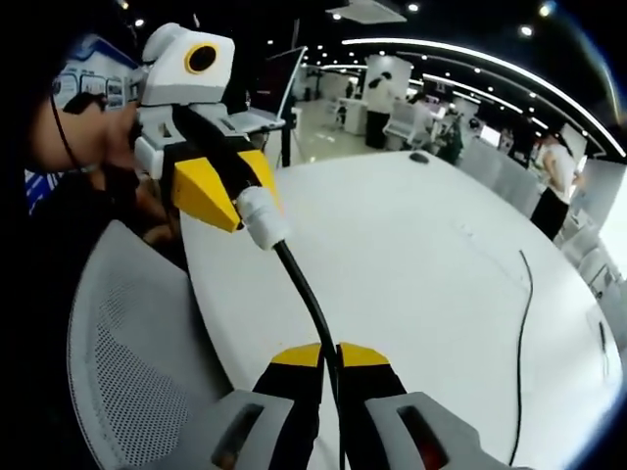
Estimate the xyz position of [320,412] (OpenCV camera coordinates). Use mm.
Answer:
(-2, 189, 174)

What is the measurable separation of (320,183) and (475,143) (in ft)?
3.068

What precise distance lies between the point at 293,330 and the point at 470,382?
0.274 m

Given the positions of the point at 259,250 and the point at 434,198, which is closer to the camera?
the point at 259,250

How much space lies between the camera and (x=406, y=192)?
57.1 cm

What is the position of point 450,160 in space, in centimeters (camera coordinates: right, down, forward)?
(146.9, -96.1, 192.6)

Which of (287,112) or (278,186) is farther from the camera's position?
(287,112)

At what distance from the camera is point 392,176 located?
2.119 feet

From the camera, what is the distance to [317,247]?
369mm

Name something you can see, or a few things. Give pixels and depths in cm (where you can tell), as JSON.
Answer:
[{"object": "cable", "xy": [306, 295]}, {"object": "gland", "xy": [260, 218], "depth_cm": 9.7}]

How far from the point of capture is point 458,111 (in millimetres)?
2626

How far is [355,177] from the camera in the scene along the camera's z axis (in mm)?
600

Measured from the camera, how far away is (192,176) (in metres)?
0.086

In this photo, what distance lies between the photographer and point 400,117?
239.6cm

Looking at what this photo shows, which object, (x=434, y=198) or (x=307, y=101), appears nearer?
(x=434, y=198)

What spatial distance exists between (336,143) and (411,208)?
3203 millimetres

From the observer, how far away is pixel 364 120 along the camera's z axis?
11.368 feet

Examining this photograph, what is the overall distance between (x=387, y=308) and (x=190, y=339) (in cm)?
28.4
